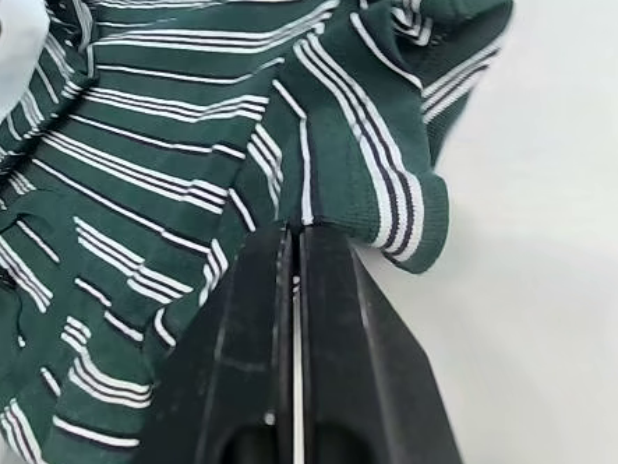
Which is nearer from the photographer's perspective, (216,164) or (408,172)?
(408,172)

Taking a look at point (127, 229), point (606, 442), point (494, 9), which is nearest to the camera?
point (606, 442)

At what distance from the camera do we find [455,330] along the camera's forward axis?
0.366 feet

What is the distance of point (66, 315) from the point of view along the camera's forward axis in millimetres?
197

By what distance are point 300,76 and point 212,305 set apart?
0.10 meters

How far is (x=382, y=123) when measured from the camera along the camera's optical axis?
0.13 metres

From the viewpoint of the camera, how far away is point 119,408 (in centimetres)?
14.8

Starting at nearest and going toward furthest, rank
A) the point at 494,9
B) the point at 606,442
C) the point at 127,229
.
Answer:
the point at 606,442, the point at 494,9, the point at 127,229

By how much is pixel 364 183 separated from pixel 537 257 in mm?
46

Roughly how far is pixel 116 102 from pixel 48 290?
0.377 ft

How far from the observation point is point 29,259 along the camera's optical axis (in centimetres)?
23.4

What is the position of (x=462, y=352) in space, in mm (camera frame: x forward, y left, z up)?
(110, -38, -30)

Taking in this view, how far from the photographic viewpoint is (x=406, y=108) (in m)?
0.13

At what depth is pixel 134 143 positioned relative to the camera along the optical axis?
0.726 feet

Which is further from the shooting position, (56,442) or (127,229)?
(127,229)

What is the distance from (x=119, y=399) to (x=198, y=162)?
0.10 meters

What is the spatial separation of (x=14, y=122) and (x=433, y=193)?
1.056 ft

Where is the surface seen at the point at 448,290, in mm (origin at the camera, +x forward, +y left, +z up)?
(114, -36, -15)

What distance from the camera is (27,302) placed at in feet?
0.72

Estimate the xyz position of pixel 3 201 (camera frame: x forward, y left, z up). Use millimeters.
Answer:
(285, 215, 21)

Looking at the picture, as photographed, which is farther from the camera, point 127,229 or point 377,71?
point 127,229

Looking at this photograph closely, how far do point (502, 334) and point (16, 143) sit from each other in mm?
323

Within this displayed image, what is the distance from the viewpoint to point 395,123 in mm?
126
